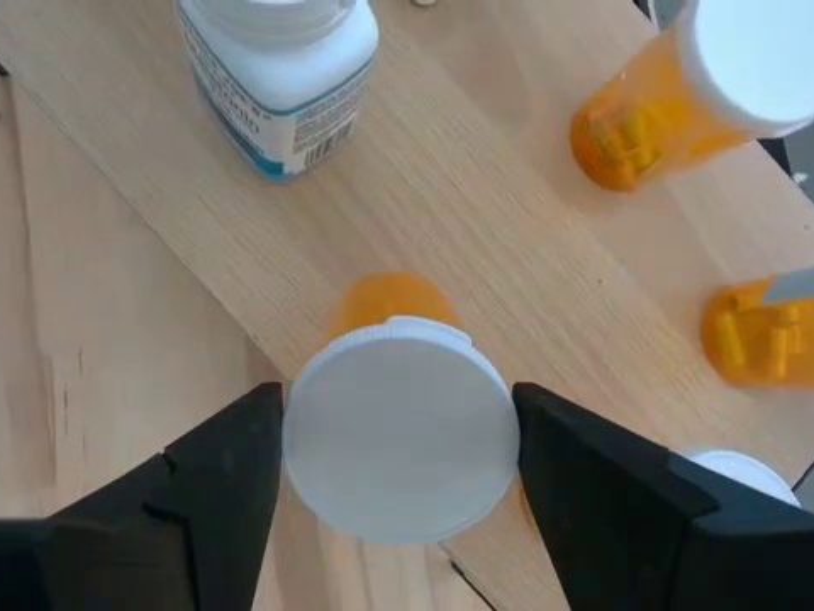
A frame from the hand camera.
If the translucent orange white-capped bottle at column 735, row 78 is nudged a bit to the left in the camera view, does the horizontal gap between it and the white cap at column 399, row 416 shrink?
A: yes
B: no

A

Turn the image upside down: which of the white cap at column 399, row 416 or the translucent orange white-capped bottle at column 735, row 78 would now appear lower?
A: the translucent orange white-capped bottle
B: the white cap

A

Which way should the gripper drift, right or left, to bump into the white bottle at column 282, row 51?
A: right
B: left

B

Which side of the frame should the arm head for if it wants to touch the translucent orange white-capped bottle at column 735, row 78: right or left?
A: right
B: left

A

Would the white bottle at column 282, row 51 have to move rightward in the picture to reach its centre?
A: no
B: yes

B

